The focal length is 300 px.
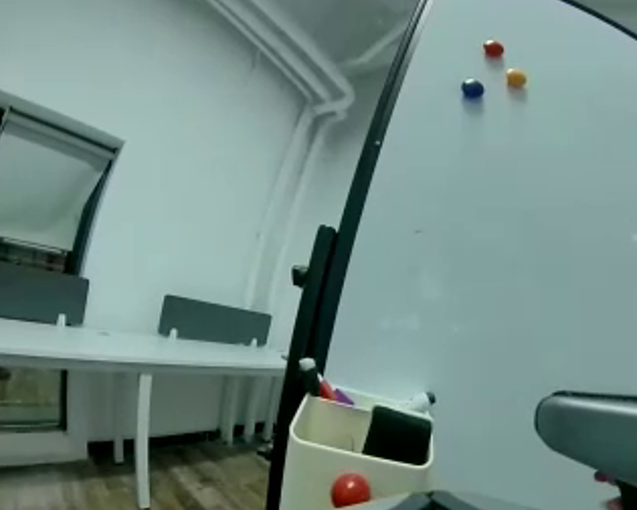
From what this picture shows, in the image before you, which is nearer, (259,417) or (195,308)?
(195,308)

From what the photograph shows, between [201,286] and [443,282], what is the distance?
208.2 cm

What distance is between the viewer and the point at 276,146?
252.7cm

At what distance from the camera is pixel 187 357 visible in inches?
59.07

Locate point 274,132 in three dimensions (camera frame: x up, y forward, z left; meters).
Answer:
(0.945, 2.507, 0.363)

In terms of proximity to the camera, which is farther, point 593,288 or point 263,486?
point 263,486

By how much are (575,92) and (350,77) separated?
2.855m

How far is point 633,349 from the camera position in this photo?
0.234 m

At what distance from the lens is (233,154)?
228.8cm

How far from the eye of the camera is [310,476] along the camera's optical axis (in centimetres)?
20.0

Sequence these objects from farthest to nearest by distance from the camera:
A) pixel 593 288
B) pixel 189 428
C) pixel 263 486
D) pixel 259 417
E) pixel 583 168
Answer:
1. pixel 259 417
2. pixel 189 428
3. pixel 263 486
4. pixel 583 168
5. pixel 593 288

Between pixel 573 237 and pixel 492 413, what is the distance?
0.236m

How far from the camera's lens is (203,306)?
2.070 m

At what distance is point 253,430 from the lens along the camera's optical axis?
2.296 m

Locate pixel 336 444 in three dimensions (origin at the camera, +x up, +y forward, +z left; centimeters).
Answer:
(-17.2, 24.9, -0.8)

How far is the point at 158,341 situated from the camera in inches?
68.18

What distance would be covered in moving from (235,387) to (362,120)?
7.763ft

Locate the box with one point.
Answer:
[346,452]
